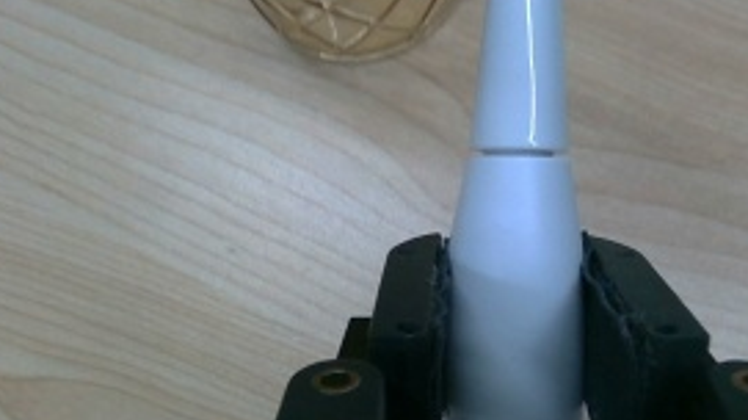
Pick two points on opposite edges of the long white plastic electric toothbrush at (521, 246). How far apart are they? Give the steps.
Real span ≈ 2.1 cm
Edge pixels: (451, 243), (581, 249)
Span in pixels = sqrt((581 - 451)^2 + (249 - 243)^2) = 130 px
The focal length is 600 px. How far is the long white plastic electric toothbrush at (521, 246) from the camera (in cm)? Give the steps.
Distance from the camera = focal length * real span / span in pixels = 600 * 2.1 / 130 = 9.7 cm
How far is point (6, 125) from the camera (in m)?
0.187
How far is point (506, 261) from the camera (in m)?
0.091
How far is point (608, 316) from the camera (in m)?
0.084
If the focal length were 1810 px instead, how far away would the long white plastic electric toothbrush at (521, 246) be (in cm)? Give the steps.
Distance from the camera = focal length * real span / span in pixels = 1810 * 2.1 / 130 = 29.2 cm
